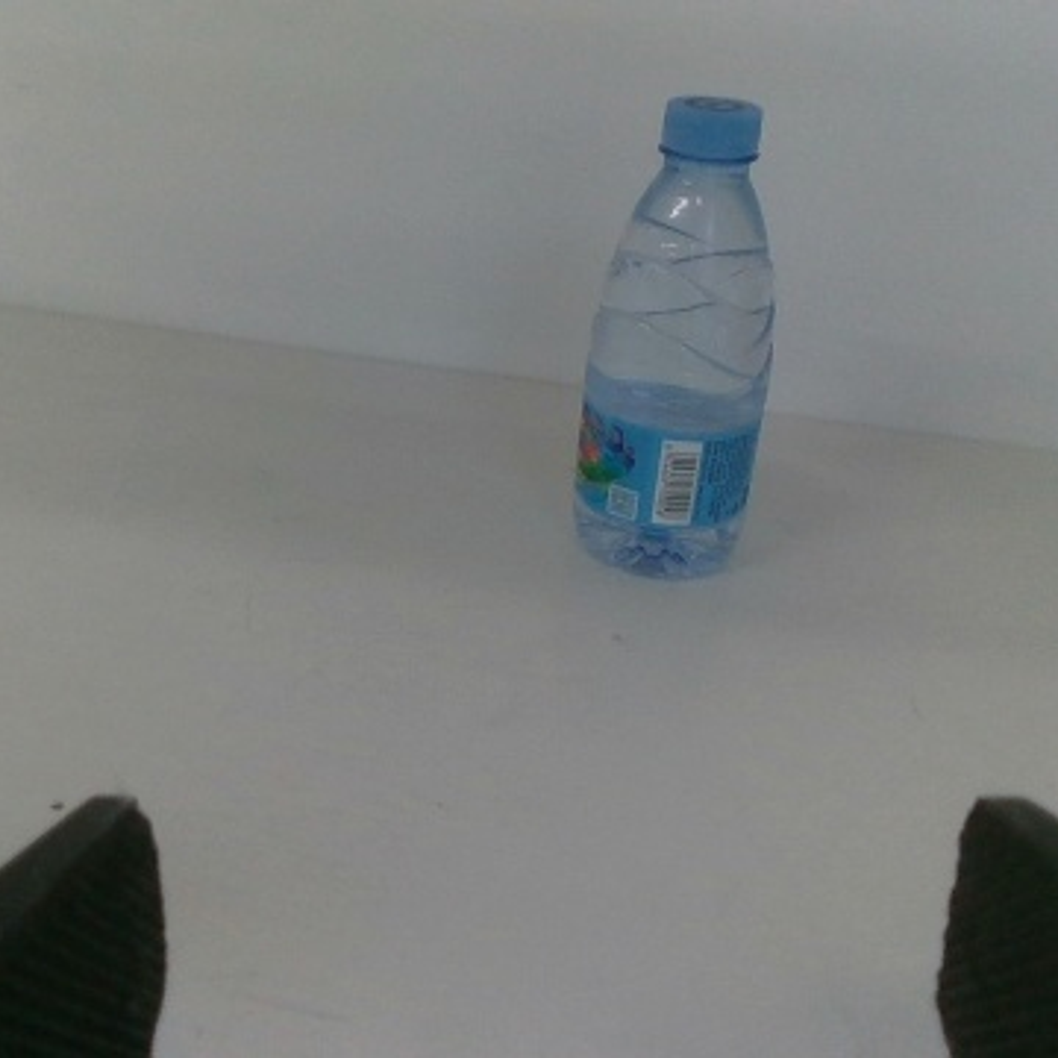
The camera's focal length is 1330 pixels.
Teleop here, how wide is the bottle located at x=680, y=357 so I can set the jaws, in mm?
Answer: 63 mm
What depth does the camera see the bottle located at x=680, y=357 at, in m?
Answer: 0.453 m
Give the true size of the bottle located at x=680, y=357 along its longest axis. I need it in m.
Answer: 0.168 m
